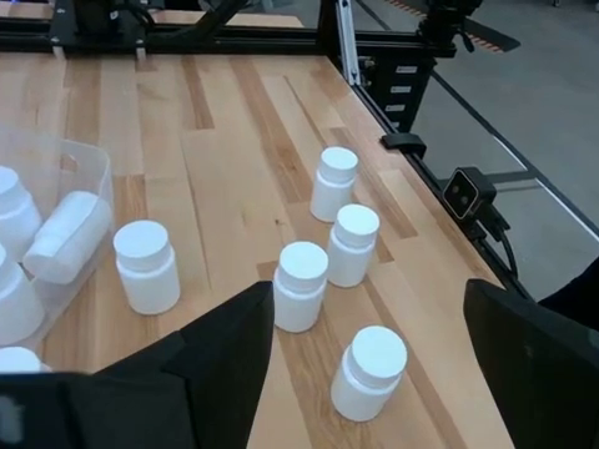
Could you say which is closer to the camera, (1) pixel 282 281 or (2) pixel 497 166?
(1) pixel 282 281

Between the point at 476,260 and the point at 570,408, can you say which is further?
the point at 476,260

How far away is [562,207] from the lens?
1922mm

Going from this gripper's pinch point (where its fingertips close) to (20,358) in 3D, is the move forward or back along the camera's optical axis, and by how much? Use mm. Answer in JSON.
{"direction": "forward", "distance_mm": 118}

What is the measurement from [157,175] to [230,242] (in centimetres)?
12.5

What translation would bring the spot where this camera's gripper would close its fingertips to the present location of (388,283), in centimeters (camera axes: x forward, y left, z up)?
(26.9, -6.4, -3.6)

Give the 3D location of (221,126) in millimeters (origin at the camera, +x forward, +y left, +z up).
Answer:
(534, 99, 126)

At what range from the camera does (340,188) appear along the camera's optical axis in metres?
0.395

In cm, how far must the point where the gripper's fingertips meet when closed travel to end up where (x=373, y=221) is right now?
22.9

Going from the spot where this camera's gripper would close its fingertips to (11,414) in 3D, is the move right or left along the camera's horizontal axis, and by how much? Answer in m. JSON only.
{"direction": "left", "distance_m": 0.046}

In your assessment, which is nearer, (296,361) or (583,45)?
(296,361)

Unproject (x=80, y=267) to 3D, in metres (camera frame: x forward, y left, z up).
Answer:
(0.334, 0.172, -0.034)

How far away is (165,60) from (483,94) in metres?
2.664

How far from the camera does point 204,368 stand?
0.211 feet

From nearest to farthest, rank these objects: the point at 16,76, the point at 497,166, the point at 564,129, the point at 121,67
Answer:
1. the point at 16,76
2. the point at 121,67
3. the point at 497,166
4. the point at 564,129

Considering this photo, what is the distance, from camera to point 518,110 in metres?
2.620

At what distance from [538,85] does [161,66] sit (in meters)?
3.238

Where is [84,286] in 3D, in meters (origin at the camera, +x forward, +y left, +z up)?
(0.344, 0.174, -0.050)

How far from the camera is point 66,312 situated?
32.6 cm

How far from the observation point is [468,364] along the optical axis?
0.323 m

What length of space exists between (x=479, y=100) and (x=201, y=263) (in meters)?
2.777

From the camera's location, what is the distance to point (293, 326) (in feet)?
1.063

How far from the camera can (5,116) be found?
1.629 ft

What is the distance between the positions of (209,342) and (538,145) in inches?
107.70

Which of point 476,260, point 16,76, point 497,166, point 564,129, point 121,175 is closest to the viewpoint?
point 476,260

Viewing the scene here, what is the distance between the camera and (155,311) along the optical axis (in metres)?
0.328

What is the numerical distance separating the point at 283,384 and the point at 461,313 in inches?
6.88
